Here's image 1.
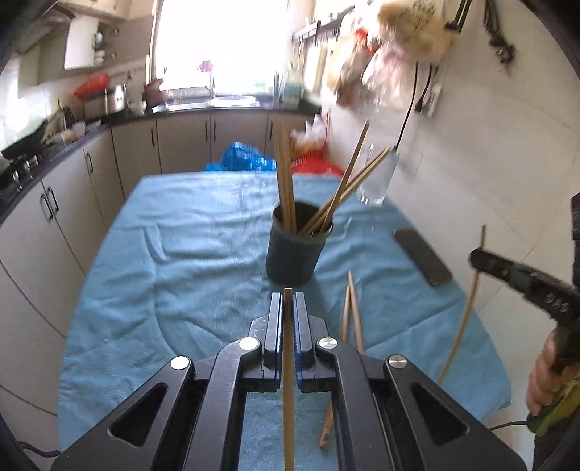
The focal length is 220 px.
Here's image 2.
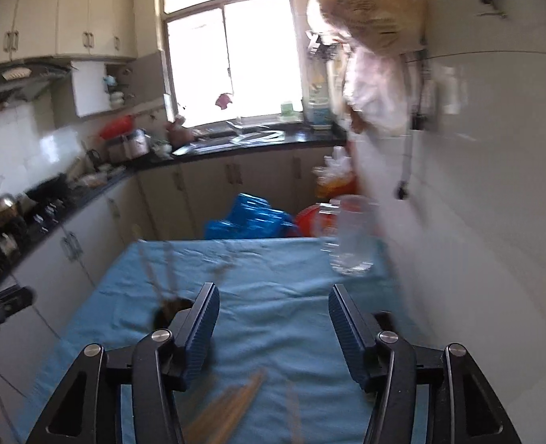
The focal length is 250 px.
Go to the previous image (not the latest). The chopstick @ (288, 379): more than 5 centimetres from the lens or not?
yes
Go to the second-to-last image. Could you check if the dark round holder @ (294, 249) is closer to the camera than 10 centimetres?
no
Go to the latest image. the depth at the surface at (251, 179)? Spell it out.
one hundred fifty-one centimetres
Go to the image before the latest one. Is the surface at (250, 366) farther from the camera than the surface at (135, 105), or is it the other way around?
the surface at (135, 105)
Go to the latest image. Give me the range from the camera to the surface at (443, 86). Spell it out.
thirty-four centimetres
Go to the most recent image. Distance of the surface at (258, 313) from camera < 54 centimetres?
yes
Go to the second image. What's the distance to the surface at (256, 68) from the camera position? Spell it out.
one hundred seventy-one centimetres
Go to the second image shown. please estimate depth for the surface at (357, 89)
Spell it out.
fifty-five centimetres
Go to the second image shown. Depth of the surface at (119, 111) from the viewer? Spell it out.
one hundred seventy-nine centimetres
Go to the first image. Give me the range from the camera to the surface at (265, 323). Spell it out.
ten centimetres
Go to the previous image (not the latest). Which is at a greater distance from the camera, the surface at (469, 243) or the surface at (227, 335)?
the surface at (469, 243)
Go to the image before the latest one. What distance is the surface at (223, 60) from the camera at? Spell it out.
one hundred thirty-six centimetres
